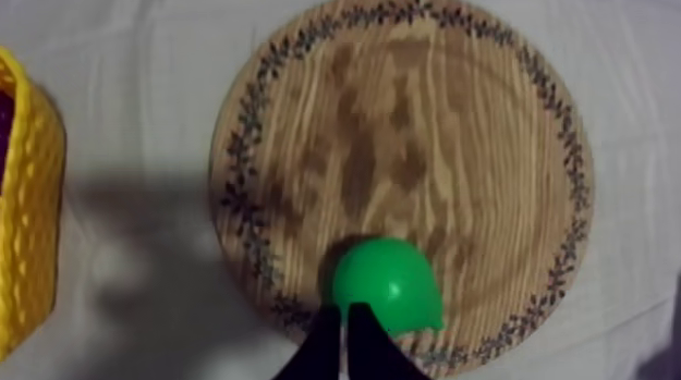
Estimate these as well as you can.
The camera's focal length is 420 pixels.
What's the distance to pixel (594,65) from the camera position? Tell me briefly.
Maybe 29.2 centimeters.
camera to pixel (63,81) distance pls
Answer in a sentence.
It's 26.2 centimeters away.
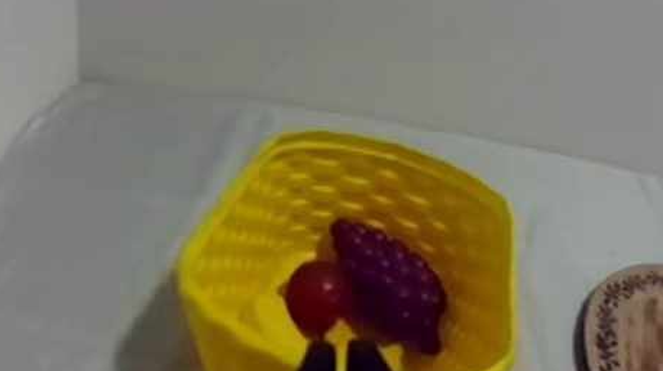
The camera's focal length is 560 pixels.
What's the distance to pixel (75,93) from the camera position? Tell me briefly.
Maybe 68.5 centimeters.
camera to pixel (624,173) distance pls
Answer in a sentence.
It's 71.1 centimeters away.
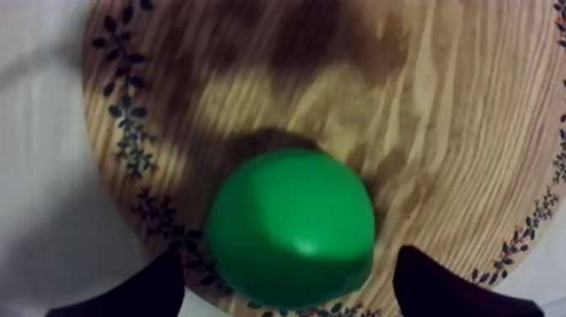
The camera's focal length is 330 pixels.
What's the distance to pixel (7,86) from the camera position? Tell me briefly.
Maybe 13.4 centimeters.
